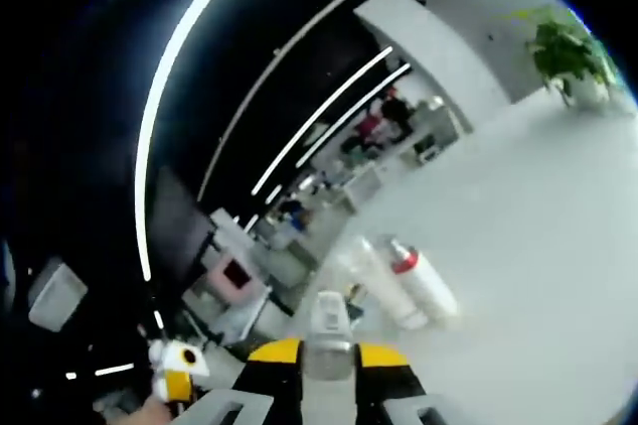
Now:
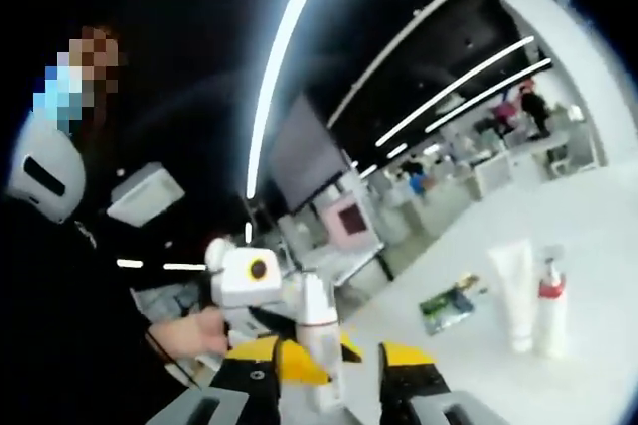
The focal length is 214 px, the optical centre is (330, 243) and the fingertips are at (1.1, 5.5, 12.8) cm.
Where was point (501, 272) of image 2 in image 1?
[354, 271]
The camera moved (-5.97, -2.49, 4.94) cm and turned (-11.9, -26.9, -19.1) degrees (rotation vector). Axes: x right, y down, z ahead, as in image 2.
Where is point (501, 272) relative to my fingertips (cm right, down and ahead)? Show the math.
Same point in image 1: (354, 271)
Lens distortion: too large to triangulate
Estimated depth ≈ 20.5 cm
Right of the camera ≈ 21.6 cm
Down from the camera ≈ 3.6 cm
From the fingertips = (right, down, depth) - fingertips = (21.6, 3.6, 20.5) - (1.1, 5.5, 12.8) = (20.5, -1.9, 7.7) cm
Would closing now pinch that exact spot? no
